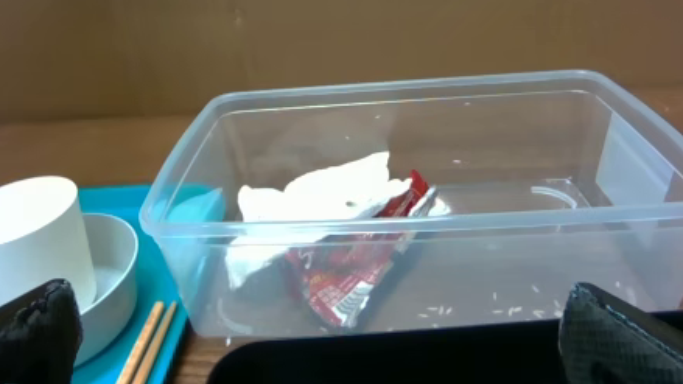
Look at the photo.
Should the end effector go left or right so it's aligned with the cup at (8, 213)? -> left
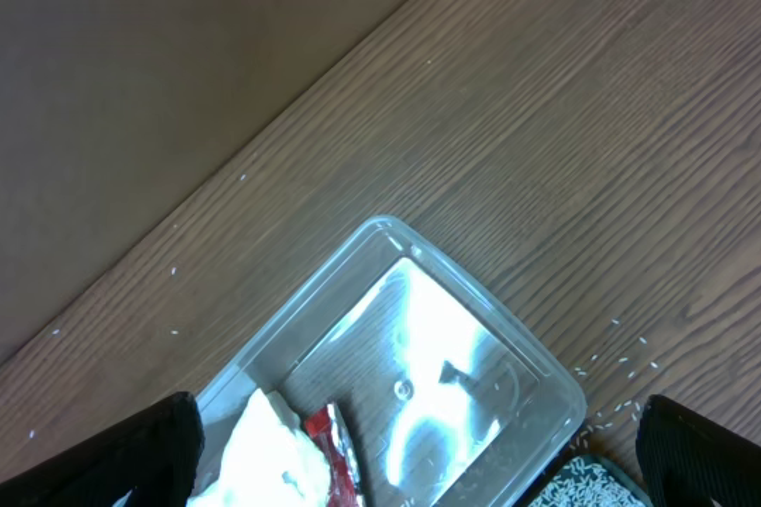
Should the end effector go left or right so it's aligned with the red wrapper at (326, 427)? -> left
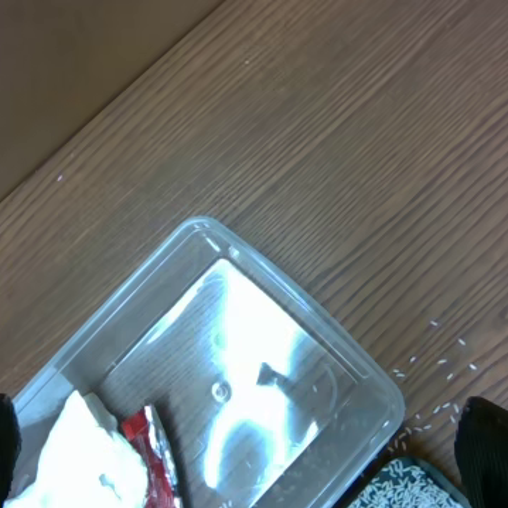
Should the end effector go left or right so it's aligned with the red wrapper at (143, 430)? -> left
